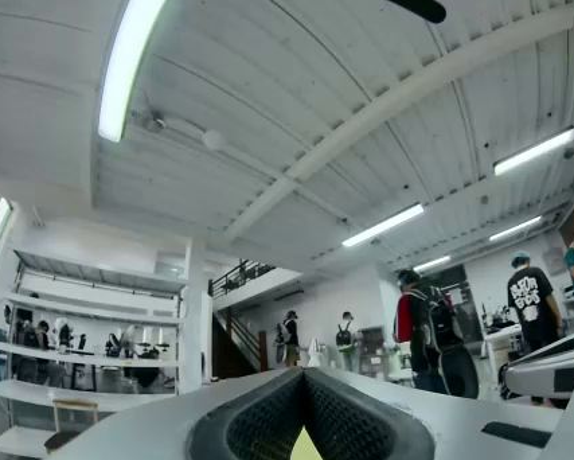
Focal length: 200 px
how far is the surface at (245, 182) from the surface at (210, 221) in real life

0.96 meters.

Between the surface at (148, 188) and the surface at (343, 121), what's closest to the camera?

The surface at (343, 121).

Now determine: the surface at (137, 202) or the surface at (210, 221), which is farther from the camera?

The surface at (210, 221).

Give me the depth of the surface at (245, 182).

2.41 meters.

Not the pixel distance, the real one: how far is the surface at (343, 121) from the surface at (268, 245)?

2.49 meters.

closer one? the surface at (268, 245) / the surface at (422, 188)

The surface at (422, 188).

